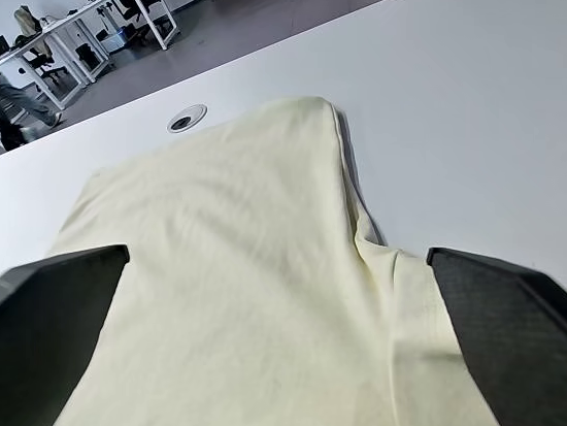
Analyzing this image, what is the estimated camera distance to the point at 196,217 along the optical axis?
27.9 cm

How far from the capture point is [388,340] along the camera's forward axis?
0.153 metres

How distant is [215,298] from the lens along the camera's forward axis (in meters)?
0.215

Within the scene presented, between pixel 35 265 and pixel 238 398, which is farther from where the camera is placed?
pixel 238 398

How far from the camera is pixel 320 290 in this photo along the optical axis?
188 mm

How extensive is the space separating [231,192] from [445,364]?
0.681 ft

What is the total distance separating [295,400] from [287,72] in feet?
1.224

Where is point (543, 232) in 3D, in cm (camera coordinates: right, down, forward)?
(13.1, 1.0, 15.8)

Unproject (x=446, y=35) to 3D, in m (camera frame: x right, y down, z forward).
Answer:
(0.159, -0.172, 0.318)

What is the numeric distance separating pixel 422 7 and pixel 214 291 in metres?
0.394

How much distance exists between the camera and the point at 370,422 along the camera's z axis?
0.134 meters

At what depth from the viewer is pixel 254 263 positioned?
220 mm

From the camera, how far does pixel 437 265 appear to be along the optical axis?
0.094 m

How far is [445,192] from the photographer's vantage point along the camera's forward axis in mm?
197

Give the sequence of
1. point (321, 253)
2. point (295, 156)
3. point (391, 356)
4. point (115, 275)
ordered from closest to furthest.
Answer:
1. point (115, 275)
2. point (391, 356)
3. point (321, 253)
4. point (295, 156)

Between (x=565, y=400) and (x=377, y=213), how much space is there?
0.536ft

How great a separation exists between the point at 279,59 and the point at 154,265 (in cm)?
33.4

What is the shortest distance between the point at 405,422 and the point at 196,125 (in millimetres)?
383

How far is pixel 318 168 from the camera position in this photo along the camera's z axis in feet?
0.855

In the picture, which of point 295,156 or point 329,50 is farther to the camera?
point 329,50

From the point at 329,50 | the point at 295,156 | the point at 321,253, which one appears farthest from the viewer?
the point at 329,50

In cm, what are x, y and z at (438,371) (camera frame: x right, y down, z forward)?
(6.9, 7.0, 13.5)

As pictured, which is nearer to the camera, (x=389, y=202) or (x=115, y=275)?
(x=115, y=275)
